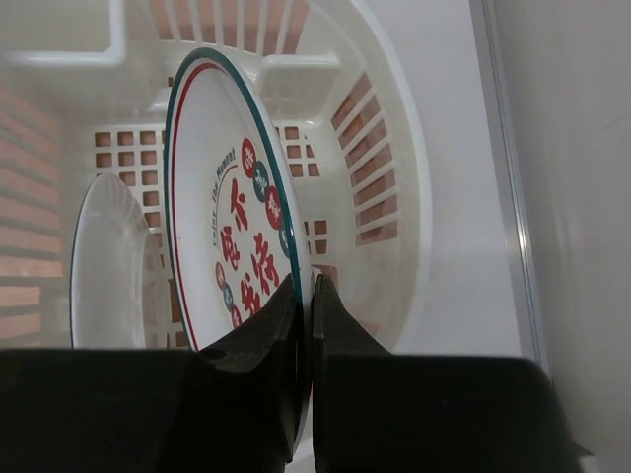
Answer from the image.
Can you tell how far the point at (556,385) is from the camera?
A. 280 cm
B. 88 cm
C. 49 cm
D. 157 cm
C
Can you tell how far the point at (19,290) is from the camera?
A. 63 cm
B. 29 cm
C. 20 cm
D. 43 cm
B
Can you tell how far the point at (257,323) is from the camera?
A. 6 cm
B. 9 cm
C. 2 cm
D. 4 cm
B
